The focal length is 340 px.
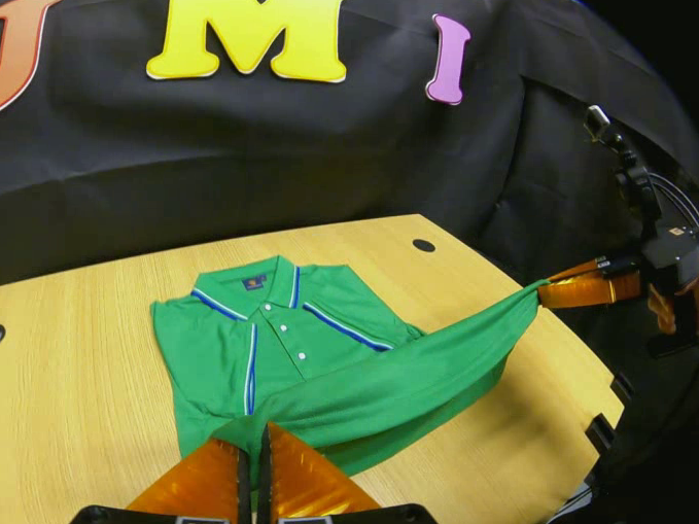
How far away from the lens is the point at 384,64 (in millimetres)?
552

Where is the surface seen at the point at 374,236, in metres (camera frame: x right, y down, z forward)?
(0.054, -0.062, 0.706)

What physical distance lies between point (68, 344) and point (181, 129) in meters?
0.393

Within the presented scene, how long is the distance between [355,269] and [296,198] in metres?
0.202

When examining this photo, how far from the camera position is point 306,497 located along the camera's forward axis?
0.077 m

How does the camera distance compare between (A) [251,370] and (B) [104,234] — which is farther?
(B) [104,234]

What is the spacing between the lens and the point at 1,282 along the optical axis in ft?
1.073

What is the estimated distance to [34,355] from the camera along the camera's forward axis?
248 mm

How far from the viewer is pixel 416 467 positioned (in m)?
0.265

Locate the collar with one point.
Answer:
[255,281]

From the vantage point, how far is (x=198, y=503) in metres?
0.064

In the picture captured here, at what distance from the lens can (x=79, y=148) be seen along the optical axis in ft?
1.105

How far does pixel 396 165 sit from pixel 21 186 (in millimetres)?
736

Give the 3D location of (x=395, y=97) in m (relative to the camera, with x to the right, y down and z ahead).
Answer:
(0.119, -0.382, 0.602)

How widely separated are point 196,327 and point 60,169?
35.0cm

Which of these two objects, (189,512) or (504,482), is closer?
(189,512)

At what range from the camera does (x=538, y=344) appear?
0.490 metres

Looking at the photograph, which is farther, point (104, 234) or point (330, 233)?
point (330, 233)

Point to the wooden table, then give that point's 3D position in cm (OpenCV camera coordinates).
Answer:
[58,405], at (-28.8, 16.4, 20.6)
